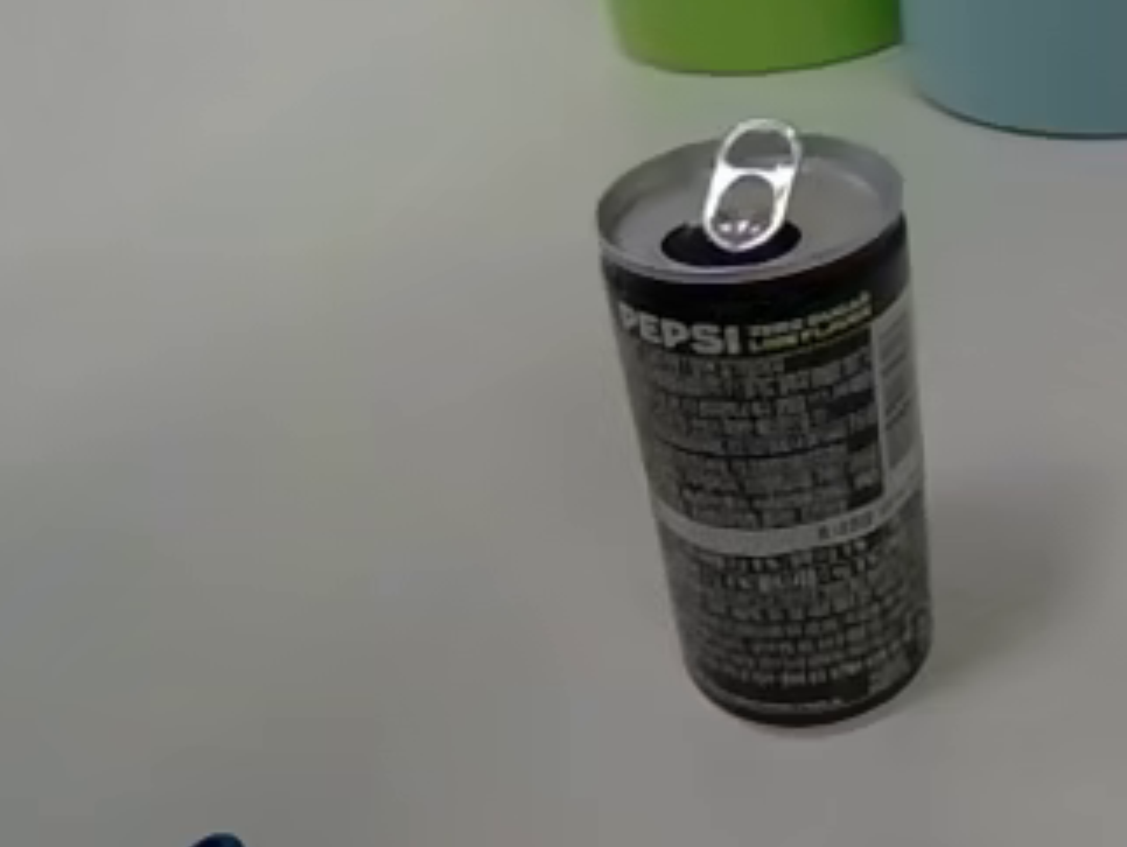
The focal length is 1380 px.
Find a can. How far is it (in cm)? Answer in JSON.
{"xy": [764, 316], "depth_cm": 21.5}
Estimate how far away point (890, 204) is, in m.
0.226
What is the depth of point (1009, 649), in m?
0.281
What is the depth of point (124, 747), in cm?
29.0
